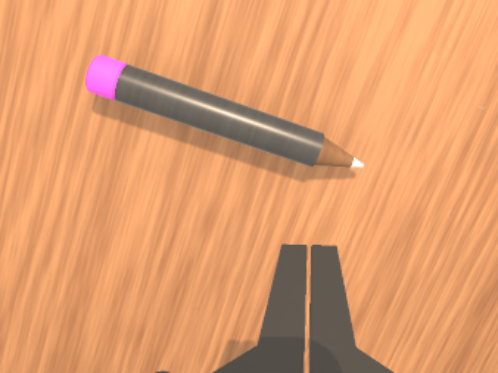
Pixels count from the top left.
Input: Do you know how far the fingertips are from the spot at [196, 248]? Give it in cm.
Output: 12.1 cm
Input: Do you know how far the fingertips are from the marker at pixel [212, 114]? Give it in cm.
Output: 9.8 cm
